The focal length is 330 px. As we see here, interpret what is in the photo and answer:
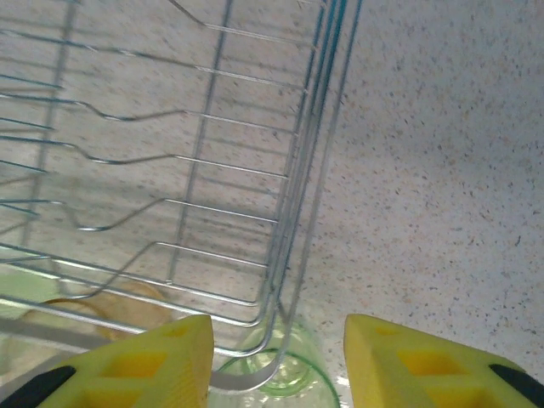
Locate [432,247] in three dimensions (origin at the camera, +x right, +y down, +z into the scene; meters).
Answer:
(0.115, 0.029, 0.240)

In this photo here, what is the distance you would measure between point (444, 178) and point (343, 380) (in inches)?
6.52

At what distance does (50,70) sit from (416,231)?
1.009ft

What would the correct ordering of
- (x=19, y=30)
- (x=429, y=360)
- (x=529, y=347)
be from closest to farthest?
(x=429, y=360) < (x=529, y=347) < (x=19, y=30)

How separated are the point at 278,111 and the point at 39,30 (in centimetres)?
20.1

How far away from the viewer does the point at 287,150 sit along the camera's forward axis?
247mm

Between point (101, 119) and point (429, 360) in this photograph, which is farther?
point (101, 119)

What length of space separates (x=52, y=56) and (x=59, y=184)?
10.1 cm

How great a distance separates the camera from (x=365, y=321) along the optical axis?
8.2 centimetres

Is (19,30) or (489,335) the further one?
(19,30)

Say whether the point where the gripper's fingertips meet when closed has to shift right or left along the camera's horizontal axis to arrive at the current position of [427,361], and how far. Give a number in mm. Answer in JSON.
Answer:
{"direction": "right", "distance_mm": 32}

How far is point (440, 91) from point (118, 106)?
24.2cm

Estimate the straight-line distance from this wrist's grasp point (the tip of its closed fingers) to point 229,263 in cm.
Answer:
16.1

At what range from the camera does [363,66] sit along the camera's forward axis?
0.244 metres

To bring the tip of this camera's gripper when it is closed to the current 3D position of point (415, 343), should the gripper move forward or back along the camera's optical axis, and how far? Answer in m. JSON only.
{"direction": "back", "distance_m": 0.022}

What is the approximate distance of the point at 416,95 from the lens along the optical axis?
0.241m

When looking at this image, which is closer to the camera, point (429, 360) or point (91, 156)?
point (429, 360)

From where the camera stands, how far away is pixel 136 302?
0.832ft

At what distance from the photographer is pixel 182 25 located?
0.829ft

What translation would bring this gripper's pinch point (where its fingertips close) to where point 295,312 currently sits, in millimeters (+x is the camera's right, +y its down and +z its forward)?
(15, 43, 153)

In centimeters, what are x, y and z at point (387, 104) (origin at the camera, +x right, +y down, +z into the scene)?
(8.3, -7.5, 24.3)

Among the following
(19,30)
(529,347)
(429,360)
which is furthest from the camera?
(19,30)

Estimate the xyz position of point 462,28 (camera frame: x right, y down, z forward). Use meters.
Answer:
(0.138, -0.130, 0.239)

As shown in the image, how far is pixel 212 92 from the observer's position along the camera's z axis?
25.1cm

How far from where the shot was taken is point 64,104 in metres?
0.259

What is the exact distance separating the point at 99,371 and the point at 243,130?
20.7 centimetres

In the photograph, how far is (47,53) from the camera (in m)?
0.260
